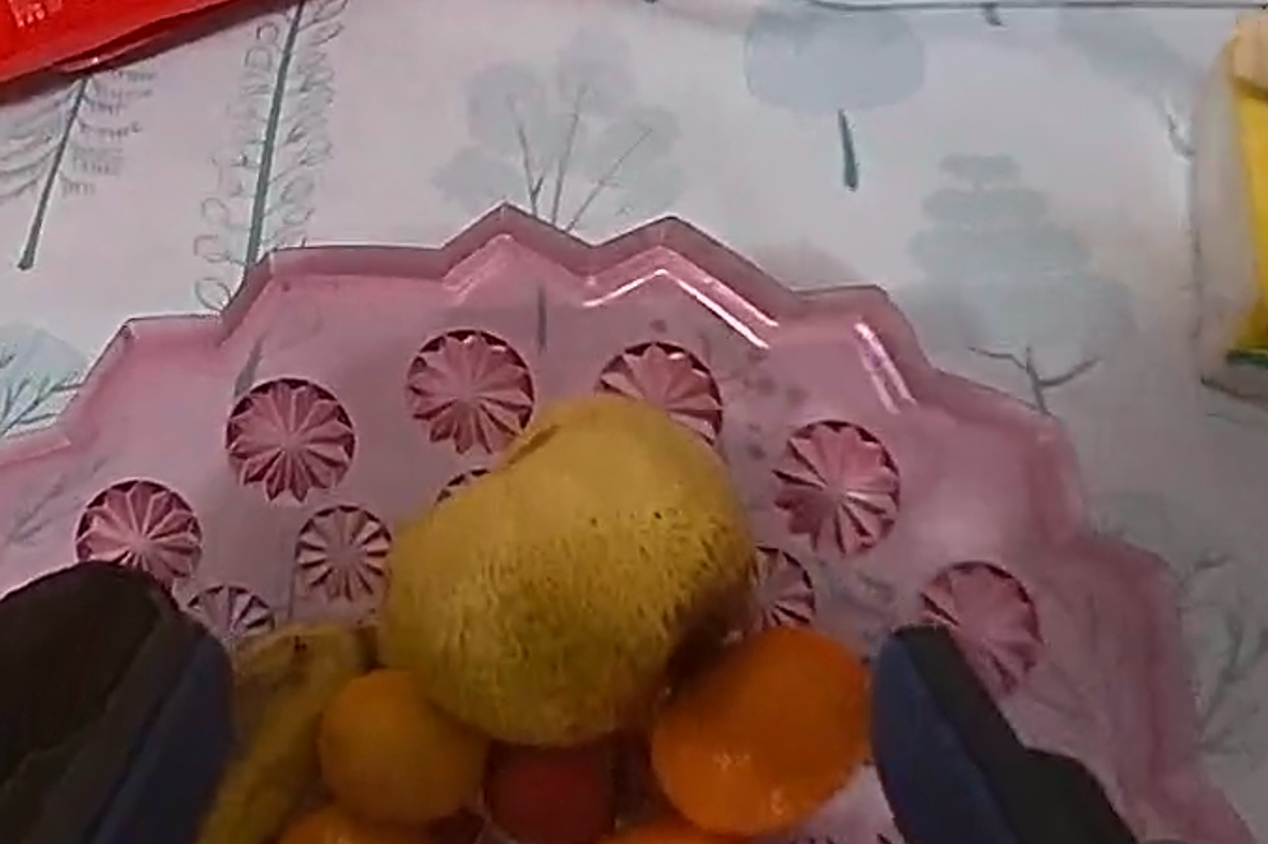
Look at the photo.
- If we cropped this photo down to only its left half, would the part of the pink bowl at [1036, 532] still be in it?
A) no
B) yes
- A) no
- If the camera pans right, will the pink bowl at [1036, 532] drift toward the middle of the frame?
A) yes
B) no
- A) yes
